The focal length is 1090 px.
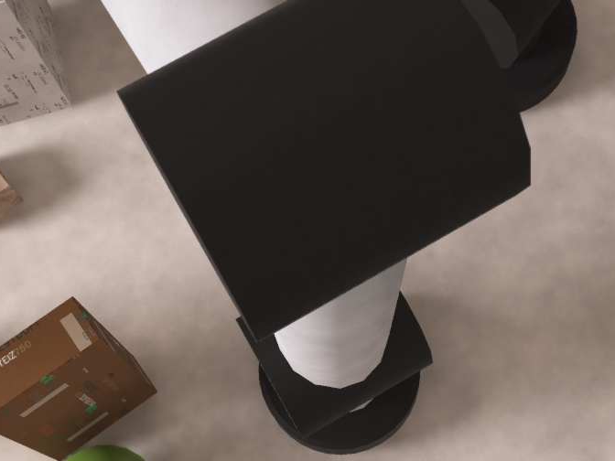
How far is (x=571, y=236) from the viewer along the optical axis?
2.780 feet

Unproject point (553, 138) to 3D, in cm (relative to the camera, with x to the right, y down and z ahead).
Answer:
(19.8, -7.4, 87.6)

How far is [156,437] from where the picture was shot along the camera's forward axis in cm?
81.9

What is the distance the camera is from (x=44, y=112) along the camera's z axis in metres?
0.913

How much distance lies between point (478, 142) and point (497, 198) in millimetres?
28

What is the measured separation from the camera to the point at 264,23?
324mm

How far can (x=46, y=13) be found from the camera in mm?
916

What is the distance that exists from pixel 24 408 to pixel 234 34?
1.377ft

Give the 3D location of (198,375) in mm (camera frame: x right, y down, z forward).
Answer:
(-84, 111, 833)

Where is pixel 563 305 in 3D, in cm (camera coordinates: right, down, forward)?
(19.6, 5.8, 83.0)

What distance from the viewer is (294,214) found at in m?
0.302

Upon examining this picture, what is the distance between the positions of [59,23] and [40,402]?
387mm

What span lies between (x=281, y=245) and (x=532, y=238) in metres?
0.574

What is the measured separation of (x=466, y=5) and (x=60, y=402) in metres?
0.384

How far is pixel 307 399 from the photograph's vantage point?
673mm

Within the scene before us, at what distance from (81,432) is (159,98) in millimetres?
528

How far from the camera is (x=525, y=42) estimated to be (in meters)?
0.764

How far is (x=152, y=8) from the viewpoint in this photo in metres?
0.382
